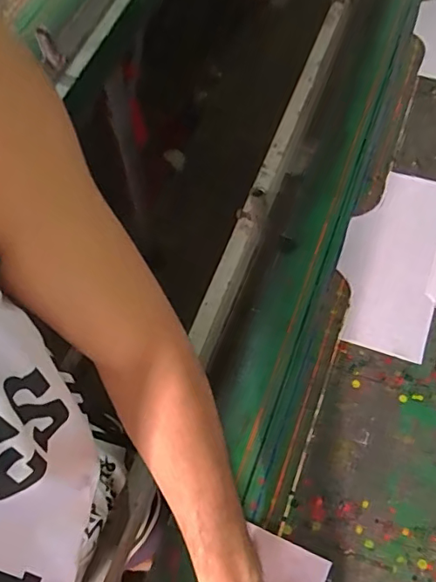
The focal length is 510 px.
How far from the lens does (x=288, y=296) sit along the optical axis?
66.2 centimetres

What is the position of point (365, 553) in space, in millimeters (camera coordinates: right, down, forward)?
(156, 277, 492)

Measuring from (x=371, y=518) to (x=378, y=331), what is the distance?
22.7 cm

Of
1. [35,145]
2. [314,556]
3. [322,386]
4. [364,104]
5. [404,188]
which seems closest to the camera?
[35,145]

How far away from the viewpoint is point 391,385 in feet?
1.945

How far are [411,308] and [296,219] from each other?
0.664 ft

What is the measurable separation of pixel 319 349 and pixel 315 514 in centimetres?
19.7

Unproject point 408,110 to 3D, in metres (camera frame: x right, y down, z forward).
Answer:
(0.307, -0.279, 0.861)

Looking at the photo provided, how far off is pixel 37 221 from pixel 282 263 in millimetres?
465

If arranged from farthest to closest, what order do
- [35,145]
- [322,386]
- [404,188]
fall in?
1. [404,188]
2. [322,386]
3. [35,145]

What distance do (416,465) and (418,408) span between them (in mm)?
69

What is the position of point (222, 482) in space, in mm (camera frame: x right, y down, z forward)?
(5, 171, 426)

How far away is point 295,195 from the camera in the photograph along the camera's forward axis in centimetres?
76.4

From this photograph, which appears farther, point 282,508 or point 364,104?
point 364,104

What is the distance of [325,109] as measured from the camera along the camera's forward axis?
0.883 metres

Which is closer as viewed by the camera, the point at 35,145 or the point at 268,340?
the point at 35,145

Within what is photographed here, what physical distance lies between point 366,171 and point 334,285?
0.690 ft

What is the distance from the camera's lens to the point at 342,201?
0.741m

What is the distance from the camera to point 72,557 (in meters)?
0.409

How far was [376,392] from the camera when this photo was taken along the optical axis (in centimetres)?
58.8

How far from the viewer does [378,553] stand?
491 mm

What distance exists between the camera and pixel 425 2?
0.988 metres
